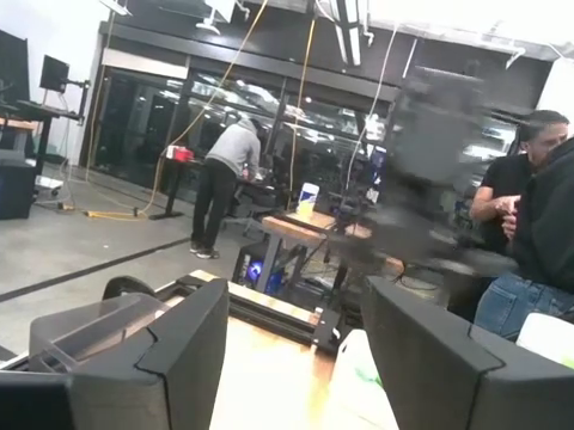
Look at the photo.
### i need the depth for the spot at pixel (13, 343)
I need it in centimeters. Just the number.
169

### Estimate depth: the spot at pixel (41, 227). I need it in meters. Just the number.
3.12

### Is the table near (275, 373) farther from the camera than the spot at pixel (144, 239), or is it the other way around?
spot at pixel (144, 239)

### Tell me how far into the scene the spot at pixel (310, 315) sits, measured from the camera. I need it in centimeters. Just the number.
91

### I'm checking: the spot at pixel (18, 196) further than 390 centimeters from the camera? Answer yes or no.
no

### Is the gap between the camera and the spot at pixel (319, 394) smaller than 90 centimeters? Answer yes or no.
yes

